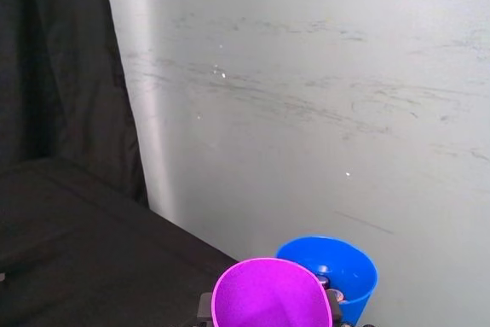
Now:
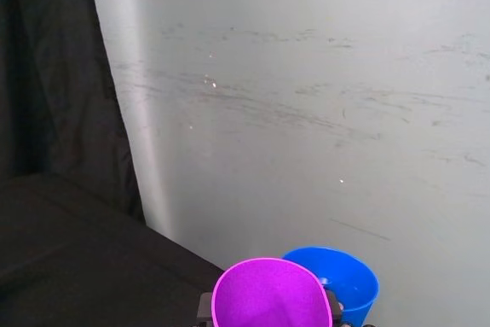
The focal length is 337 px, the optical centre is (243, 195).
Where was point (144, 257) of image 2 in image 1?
[152, 241]
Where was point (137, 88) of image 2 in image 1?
[146, 77]
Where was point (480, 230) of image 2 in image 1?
[484, 225]
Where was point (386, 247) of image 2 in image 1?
[389, 240]
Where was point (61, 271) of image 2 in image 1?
[70, 252]
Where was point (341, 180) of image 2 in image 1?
[347, 173]
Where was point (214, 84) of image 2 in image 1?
[223, 75]
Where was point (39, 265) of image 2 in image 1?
[49, 246]
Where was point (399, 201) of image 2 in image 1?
[404, 196]
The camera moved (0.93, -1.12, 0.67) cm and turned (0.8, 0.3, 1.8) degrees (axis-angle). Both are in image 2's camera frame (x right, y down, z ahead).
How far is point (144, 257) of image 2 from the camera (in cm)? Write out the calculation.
In image 1: (152, 241)
Lens distortion: small
Corrected for the turn = (152, 241) rotated by (-0.8, -0.3, -1.8) degrees = (151, 249)
Disparity in y = 249 − 257 = -8 px, too small to triangulate
Depth by eye ≈ 50.5 cm
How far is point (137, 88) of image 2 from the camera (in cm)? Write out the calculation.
In image 1: (146, 77)
Lens distortion: small
Corrected for the turn = (146, 77) rotated by (-0.8, -0.3, -1.8) degrees = (141, 85)
Disparity in x = 141 − 137 = 4 px, too small to triangulate
Depth by eye ≈ 92.0 cm
